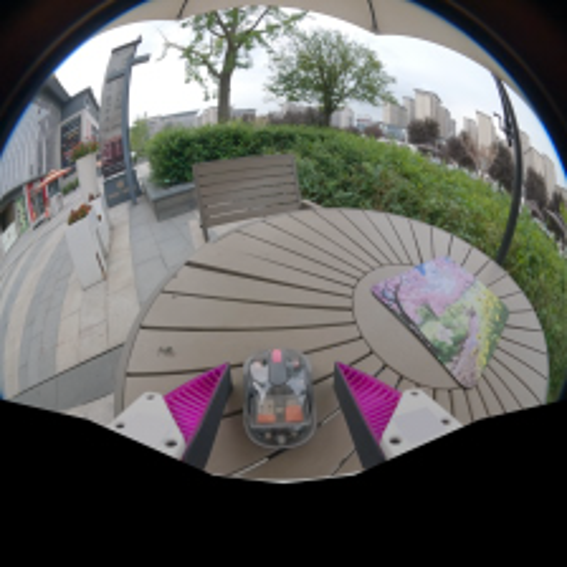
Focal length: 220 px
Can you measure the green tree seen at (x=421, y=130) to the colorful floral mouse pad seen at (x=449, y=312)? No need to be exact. I'd say 241 inches.
